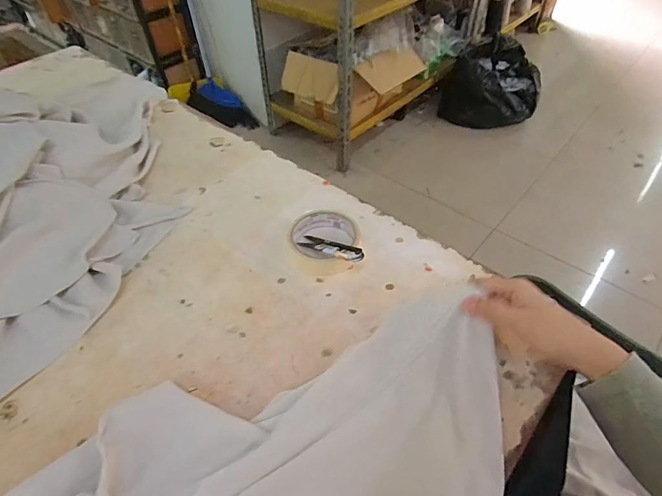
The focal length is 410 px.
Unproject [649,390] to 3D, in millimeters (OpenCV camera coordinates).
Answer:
(246, 110, 317)

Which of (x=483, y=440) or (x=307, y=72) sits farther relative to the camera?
(x=307, y=72)

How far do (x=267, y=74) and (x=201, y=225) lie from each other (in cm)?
137.1

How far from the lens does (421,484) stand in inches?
12.66

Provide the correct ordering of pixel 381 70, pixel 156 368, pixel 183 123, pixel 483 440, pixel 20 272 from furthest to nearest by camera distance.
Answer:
pixel 381 70 → pixel 183 123 → pixel 20 272 → pixel 156 368 → pixel 483 440

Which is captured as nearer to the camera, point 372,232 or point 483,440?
point 483,440

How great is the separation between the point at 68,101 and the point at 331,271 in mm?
647

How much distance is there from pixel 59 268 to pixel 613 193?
1923 mm

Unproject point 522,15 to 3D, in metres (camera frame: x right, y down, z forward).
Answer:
(1.091, -1.327, 2.328)

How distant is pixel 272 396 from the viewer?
39.6cm

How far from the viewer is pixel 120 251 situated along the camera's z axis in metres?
0.51

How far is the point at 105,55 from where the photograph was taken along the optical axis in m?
2.24

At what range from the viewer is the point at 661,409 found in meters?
0.31

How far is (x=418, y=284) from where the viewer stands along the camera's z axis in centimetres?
47.5

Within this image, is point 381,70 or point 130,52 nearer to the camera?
point 381,70

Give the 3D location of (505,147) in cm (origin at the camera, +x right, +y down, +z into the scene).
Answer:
(80.5, -46.5, 189.0)

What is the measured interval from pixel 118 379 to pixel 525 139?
191.7 centimetres

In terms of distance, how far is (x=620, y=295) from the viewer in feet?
4.57

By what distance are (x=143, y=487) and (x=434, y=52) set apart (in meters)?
1.93

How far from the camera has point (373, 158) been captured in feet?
6.17

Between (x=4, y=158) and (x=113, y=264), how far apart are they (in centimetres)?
19.2

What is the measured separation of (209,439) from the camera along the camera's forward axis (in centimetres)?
35.2

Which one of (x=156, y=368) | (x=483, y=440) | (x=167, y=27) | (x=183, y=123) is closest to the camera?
(x=483, y=440)
